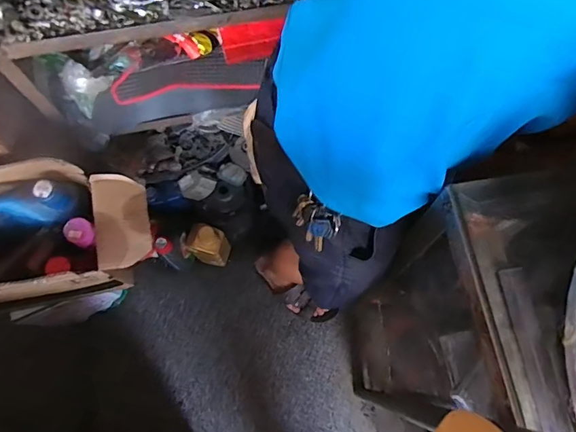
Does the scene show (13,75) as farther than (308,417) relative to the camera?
No

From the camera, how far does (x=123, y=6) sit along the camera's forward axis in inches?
29.76

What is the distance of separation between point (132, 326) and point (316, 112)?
3.404 ft

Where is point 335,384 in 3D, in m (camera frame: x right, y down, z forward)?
(0.134, 0.475, 1.221)

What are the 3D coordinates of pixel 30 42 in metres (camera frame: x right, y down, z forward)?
(-0.420, -0.284, 0.752)

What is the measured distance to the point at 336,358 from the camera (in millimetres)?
1238

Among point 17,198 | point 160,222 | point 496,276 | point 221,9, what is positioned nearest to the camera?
point 496,276

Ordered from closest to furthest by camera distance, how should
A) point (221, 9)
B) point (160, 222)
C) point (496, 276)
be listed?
point (496, 276) < point (221, 9) < point (160, 222)

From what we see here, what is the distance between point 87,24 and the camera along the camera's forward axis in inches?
29.43

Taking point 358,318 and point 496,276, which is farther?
point 358,318

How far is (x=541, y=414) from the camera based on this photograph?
379 mm

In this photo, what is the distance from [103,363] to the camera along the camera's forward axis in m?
1.195

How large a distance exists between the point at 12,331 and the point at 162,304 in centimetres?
46.8

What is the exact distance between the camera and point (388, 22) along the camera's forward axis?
0.388m

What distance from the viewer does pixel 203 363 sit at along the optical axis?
1.244 metres

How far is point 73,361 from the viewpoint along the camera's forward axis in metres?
1.179

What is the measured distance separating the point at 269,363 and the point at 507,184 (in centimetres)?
95.5

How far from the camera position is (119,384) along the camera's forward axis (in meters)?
1.175

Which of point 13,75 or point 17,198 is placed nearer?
point 13,75

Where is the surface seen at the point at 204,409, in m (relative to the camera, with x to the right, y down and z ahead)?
(-0.227, 0.529, 1.205)

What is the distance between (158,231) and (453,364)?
32.80 inches

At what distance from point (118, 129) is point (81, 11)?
0.890 feet

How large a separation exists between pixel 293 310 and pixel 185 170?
0.490 metres
